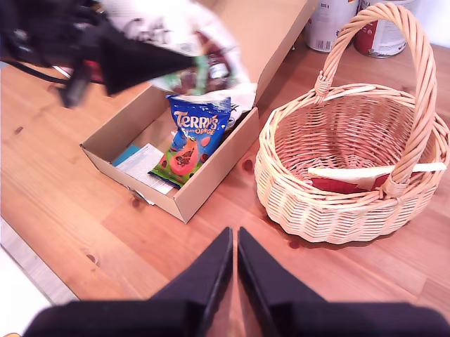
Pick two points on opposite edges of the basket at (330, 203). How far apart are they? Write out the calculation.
True size ≈ 24.2 cm
Edge pixels: (287, 232), (433, 58)
Apparent size = √((433 − 287)² + (232 − 58)²) = 227 px
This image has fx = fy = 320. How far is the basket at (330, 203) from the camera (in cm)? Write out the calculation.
Depth = focal length × true size ÷ apparent size = 320 × 24.2 ÷ 227 = 34.1 cm
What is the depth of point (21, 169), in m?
0.571
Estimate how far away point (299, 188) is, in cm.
33.1
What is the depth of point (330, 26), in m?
0.614
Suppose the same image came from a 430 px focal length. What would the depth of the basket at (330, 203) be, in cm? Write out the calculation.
Depth = focal length × true size ÷ apparent size = 430 × 24.2 ÷ 227 = 45.8 cm
